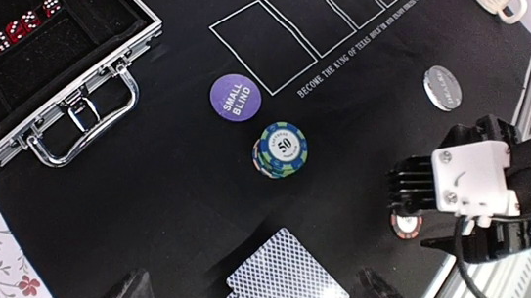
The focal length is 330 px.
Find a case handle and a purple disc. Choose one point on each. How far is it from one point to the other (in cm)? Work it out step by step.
Case handle: pixel (48, 158), depth ≈ 23.1 cm
Purple disc: pixel (235, 95), depth ≈ 30.3 cm
Offset across the image ≈ 15.6 cm
Depth offset = 30.3 - 23.1 = 7.2 cm
Straight-line distance = √(offset across the image² + depth offset²) = √(15.6² + 7.2²) = 17.2 cm
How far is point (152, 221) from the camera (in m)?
0.246
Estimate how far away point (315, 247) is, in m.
0.268
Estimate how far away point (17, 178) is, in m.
0.229
